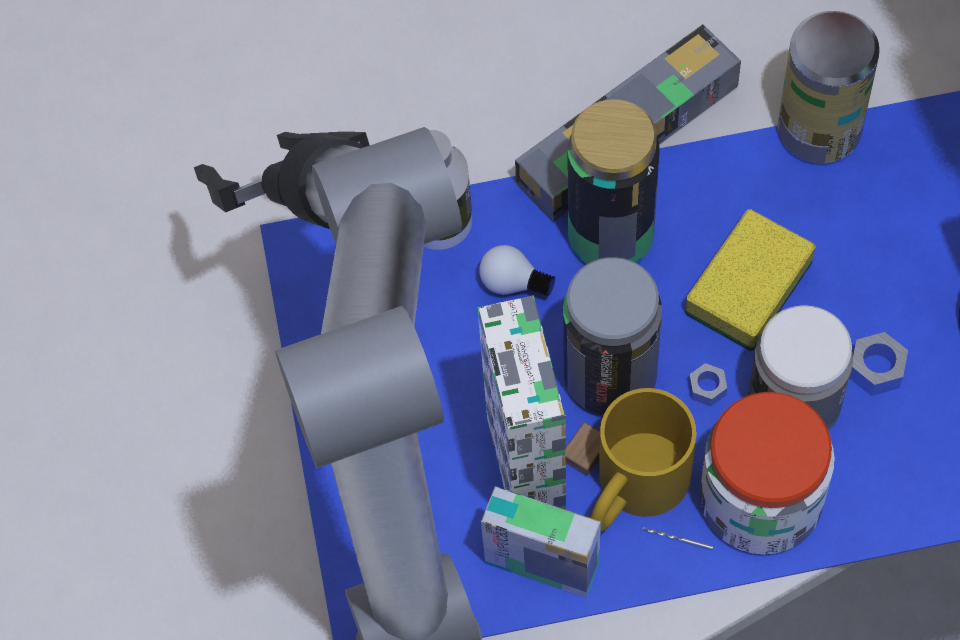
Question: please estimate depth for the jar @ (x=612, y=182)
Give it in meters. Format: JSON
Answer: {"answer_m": 1.59}

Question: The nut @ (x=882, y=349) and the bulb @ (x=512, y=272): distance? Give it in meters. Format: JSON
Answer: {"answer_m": 0.28}

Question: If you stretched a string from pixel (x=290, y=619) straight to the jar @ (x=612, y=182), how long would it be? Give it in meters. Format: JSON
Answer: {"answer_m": 0.39}

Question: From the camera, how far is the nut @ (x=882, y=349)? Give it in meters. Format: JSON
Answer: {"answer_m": 1.66}

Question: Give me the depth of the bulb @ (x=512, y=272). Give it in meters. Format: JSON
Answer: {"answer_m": 1.68}

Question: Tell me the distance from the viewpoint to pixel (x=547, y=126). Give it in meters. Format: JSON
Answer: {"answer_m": 1.77}

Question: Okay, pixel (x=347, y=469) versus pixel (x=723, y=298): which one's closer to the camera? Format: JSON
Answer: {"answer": "pixel (x=347, y=469)"}

